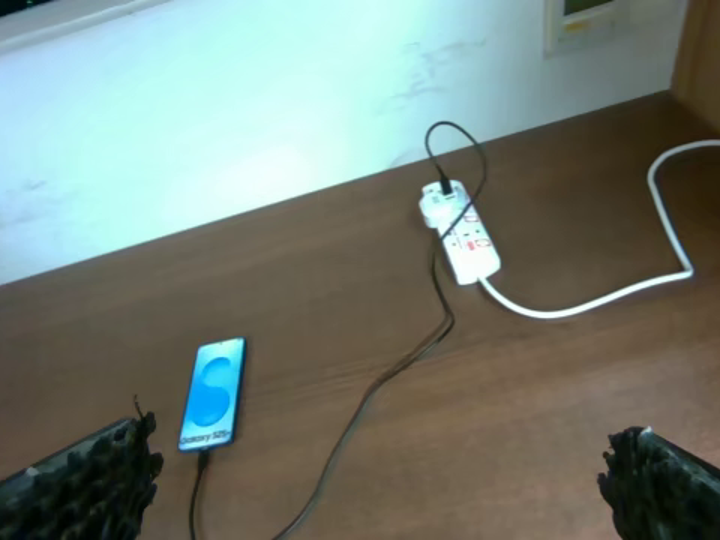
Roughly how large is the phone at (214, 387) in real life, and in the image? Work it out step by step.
Actual size ≈ 14.9 cm
Edges: (205, 448), (221, 342)
Apparent size = sqrt((221 - 205)^2 + (448 - 342)^2) = 107 px
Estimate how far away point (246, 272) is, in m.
0.801
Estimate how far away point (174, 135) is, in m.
0.778
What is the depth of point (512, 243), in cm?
71.9
